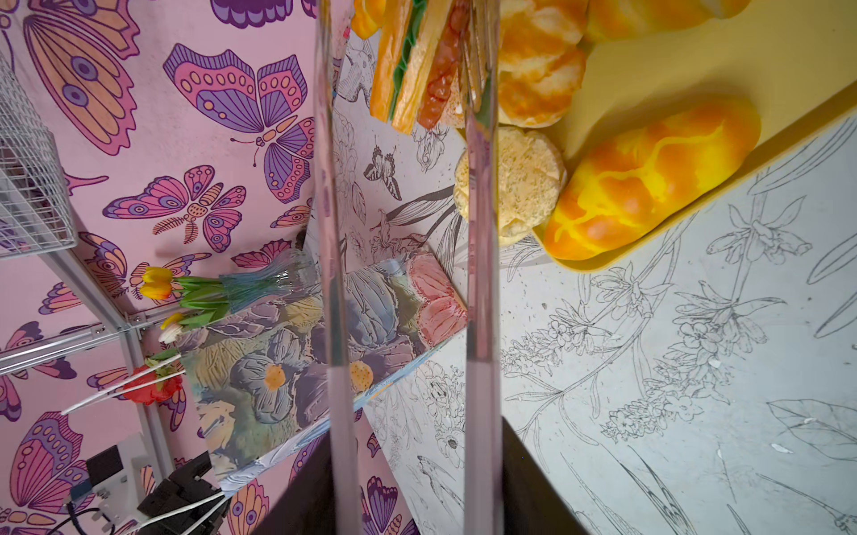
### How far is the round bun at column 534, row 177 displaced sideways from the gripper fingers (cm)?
Probably 7.9 centimeters right.

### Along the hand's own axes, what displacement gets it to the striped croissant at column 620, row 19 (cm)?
It's 11.0 centimeters right, 12.6 centimeters up and 14.5 centimeters forward in the gripper's frame.

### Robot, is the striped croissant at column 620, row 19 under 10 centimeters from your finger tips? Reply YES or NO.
NO

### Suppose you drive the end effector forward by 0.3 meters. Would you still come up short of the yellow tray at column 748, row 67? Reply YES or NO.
NO

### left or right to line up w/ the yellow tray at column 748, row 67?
Right, that's it.

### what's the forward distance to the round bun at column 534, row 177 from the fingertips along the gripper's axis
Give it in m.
0.157 meters from the fingertips.

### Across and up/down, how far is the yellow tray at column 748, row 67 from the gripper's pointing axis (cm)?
The alignment correction needed for the yellow tray at column 748, row 67 in the gripper's frame is 17.1 centimeters right and 10.3 centimeters up.

